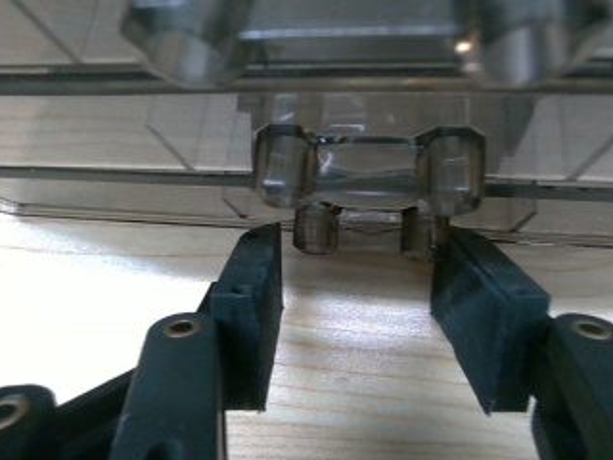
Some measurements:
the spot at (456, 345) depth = 8.0 centimetres.
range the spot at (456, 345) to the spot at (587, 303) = 4.6 centimetres.
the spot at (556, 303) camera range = 10.2 centimetres.
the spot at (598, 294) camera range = 10.1 centimetres.
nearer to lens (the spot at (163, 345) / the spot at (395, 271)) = The spot at (163, 345).
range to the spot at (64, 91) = 6.2 centimetres.
